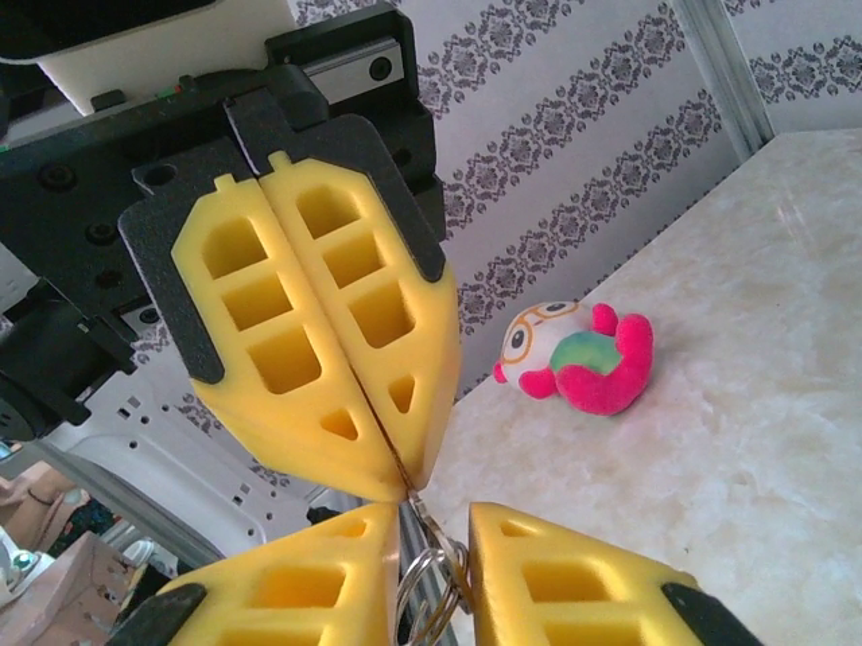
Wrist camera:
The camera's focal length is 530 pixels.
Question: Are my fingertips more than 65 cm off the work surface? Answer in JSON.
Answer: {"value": false}

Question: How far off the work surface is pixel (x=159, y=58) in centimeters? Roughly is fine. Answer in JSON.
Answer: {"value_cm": 40}

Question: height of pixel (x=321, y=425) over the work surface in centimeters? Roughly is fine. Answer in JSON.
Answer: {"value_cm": 34}

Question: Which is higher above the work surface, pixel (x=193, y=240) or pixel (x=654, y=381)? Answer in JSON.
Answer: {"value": "pixel (x=193, y=240)"}

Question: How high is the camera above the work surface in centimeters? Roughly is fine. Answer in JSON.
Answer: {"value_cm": 37}

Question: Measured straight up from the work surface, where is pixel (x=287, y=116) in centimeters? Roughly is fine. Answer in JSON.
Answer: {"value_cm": 38}

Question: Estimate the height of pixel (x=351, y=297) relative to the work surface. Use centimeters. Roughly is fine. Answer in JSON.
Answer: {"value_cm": 35}

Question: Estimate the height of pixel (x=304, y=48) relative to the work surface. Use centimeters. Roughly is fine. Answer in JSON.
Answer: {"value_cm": 39}

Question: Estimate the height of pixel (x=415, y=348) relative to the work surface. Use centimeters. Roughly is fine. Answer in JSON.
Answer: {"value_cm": 33}

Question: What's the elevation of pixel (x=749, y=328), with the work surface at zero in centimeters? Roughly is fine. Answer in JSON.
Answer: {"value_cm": 0}

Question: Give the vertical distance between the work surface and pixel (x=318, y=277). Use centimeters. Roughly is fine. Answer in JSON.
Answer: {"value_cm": 35}

